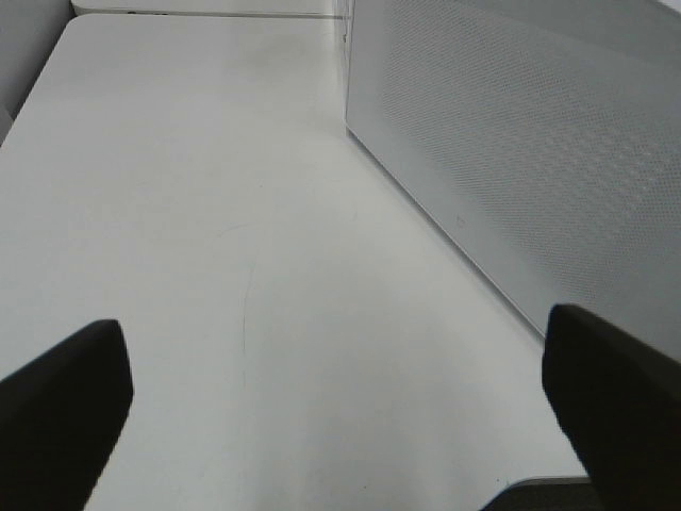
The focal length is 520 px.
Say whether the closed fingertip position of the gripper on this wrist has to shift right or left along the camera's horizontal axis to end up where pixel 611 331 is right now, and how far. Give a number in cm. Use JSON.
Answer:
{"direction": "right", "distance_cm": 5.3}

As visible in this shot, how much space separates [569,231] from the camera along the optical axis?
1.083 feet

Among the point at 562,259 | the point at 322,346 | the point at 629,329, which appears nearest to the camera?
the point at 629,329

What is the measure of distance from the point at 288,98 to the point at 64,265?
0.291 metres

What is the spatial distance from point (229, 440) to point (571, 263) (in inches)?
9.79

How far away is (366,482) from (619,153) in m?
0.242

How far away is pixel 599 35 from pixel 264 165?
12.78 inches

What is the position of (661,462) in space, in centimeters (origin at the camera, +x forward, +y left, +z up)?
(8.3, -5.1, -3.6)

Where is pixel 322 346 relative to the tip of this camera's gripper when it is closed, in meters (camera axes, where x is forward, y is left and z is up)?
(0.269, 0.011, -0.053)

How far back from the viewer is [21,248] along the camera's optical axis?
1.433ft

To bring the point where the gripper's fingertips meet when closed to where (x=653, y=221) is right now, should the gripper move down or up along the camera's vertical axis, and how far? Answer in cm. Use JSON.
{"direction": "up", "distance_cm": 3.7}

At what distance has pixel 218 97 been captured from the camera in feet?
1.920

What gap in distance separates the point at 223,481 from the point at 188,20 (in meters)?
0.576

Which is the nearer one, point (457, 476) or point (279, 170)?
point (457, 476)

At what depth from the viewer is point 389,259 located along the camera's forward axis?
0.446m

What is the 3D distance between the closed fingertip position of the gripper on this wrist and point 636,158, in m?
0.227

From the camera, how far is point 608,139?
0.931ft

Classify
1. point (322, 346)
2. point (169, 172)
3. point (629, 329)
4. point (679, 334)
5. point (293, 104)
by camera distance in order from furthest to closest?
1. point (293, 104)
2. point (169, 172)
3. point (322, 346)
4. point (629, 329)
5. point (679, 334)

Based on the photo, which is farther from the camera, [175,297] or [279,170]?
[279,170]

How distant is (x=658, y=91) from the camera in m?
0.250

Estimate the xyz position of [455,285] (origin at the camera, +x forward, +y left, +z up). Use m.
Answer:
(0.431, -0.096, -0.044)

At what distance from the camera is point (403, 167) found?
0.475m

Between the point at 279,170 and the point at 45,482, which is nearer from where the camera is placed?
the point at 45,482

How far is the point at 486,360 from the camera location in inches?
15.29

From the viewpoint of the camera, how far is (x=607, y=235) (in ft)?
1.006

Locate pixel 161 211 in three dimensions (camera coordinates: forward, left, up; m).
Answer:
(0.471, 0.158, 0.019)

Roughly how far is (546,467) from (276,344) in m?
0.198
